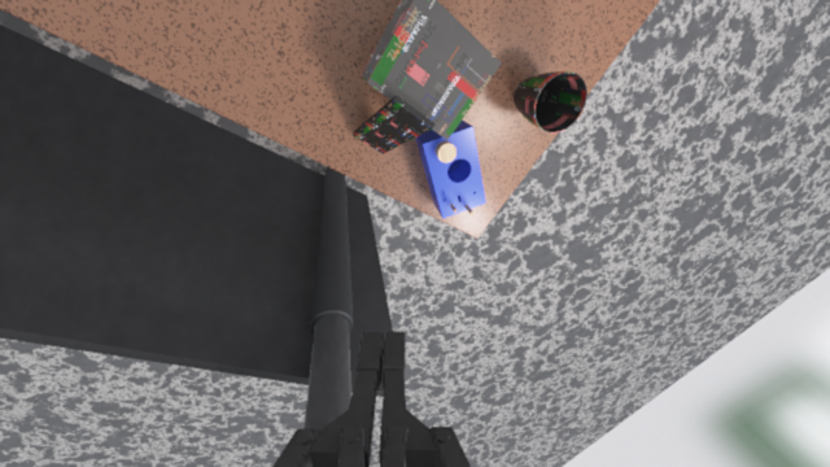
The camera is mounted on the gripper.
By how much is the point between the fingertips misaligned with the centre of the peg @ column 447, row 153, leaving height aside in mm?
135

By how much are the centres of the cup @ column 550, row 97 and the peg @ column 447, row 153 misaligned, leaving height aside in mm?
170

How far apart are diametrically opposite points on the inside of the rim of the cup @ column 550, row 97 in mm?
78

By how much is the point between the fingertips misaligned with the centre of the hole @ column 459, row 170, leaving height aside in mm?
169

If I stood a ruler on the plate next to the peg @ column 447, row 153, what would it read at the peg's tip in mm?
15

